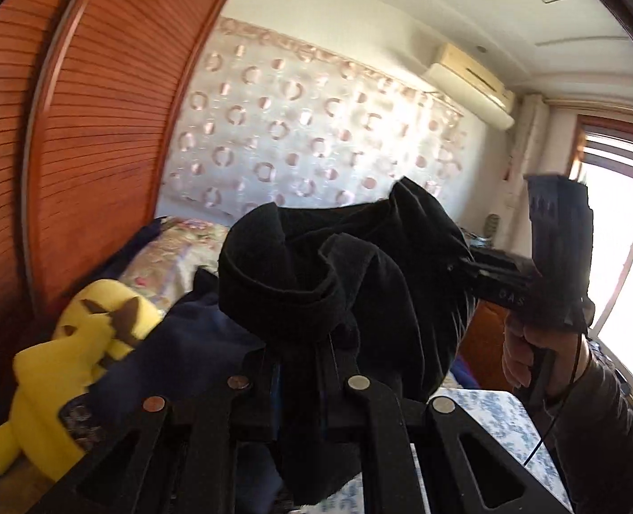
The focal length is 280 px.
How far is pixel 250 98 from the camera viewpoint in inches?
61.77

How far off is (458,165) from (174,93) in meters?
1.984

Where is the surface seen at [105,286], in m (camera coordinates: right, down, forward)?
(-0.360, 0.049, 0.370)

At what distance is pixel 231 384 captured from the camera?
0.075m

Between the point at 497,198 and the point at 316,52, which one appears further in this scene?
the point at 497,198

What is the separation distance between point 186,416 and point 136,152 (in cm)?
88.5

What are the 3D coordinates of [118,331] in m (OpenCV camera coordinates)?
(-0.282, 0.107, 0.311)

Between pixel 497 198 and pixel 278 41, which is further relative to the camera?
pixel 497 198

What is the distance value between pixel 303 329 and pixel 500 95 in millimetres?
2419

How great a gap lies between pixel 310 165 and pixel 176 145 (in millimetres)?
956

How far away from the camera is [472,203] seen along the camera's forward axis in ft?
6.670

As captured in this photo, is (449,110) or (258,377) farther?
(449,110)

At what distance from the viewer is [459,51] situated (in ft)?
4.570

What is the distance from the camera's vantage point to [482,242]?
1.819 metres

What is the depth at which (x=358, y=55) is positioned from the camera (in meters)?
1.518

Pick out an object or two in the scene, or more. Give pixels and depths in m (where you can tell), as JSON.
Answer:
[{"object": "small black garment", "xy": [351, 274]}, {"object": "blue patterned sheet", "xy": [485, 418], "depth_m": 0.371}, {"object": "yellow plush toy", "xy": [65, 364]}]

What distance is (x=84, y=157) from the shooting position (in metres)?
0.424

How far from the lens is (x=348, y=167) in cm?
185.6
